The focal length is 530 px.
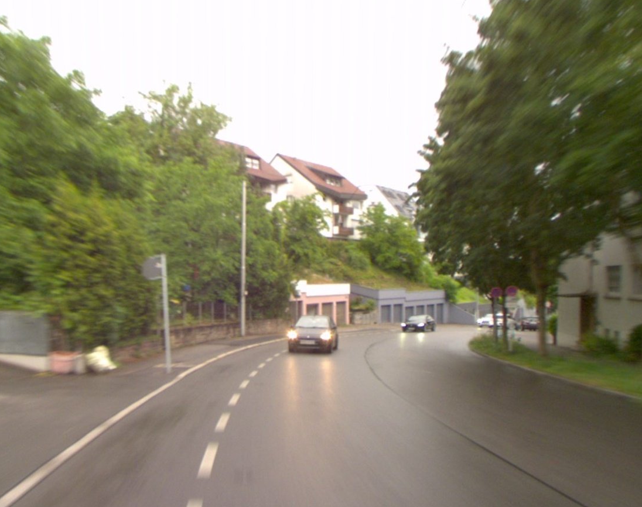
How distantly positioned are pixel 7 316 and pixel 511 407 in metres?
11.1

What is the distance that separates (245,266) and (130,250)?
13.8 metres

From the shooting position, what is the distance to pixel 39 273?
12188mm

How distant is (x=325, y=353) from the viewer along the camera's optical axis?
20.5 meters

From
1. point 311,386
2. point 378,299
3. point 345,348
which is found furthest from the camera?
point 378,299

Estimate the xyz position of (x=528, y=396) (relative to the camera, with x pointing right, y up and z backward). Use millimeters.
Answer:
(4114, -3001, -11772)

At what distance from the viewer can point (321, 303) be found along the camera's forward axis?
50138mm

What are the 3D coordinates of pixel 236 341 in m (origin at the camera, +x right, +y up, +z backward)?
(-4.25, -4.24, -25.34)

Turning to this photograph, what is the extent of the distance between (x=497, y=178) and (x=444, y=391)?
4978 millimetres

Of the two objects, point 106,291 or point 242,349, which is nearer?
point 106,291

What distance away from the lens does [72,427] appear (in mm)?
6830

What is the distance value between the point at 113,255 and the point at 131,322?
2.46 m

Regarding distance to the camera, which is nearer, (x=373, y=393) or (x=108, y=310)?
(x=373, y=393)

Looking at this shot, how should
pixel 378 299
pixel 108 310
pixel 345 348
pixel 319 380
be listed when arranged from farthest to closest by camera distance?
pixel 378 299
pixel 345 348
pixel 108 310
pixel 319 380

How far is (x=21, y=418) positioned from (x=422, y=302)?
213 ft

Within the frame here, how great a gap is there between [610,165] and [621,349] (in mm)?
15849

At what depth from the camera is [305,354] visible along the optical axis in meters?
20.2

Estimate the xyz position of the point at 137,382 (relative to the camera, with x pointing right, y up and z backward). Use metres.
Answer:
(-4.26, -2.95, -11.56)

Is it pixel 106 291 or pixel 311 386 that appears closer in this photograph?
pixel 311 386

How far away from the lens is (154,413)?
27.0 feet

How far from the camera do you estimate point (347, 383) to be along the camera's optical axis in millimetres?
12372

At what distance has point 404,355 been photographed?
69.7 feet

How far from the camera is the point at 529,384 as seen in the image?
46.4 ft
